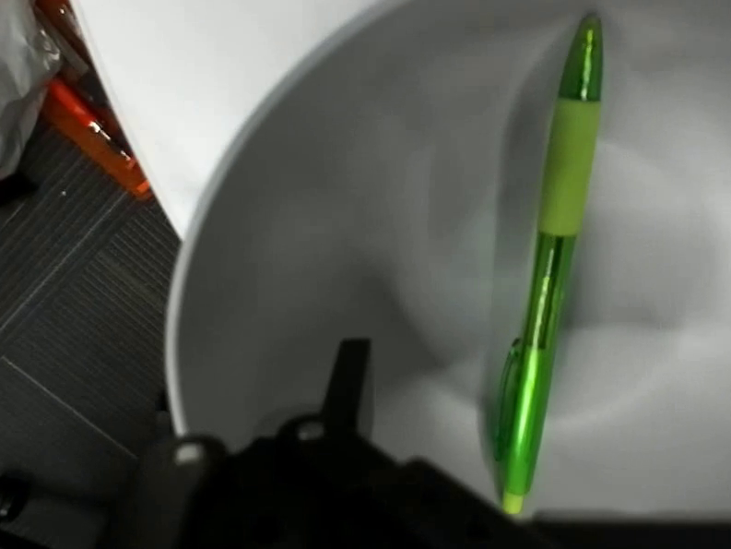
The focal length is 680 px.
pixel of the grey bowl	[347, 194]
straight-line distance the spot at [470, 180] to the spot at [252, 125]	7.1 cm
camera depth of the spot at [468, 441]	19.0 cm
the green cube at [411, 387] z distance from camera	Green cube not visible
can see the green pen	YES
